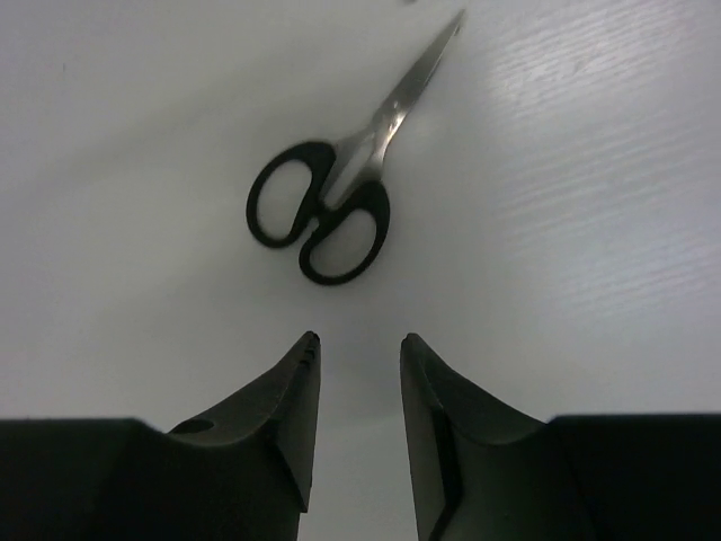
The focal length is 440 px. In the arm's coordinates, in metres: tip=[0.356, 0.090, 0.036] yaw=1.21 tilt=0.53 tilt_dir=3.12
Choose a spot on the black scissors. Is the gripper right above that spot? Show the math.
Black scissors: at (327, 160)
Where the gripper would land: (382, 290)
Error right in the image ~ -0.022 m
Error up in the image ~ 0.055 m
Image right, in the arm's axes = (cos(yaw), sin(yaw)) = (cos(1.21), sin(1.21)) = (0.353, 0.936)
Image up, in the arm's axes = (-sin(yaw), cos(yaw)) = (-0.936, 0.353)
Move = error right * image right + error up * image up = -0.022 * (0.353, 0.936) + 0.055 * (-0.936, 0.353) = (-0.059, -0.001) m
Goal = tip + move = (0.356, 0.090) + (-0.059, -0.001) = (0.297, 0.089) m
Length of the move = sqrt((-0.059)**2 + (-0.001)**2) = 0.059 m
Lined up (within 0.02 m)? 0.059 >= 0.02, so no
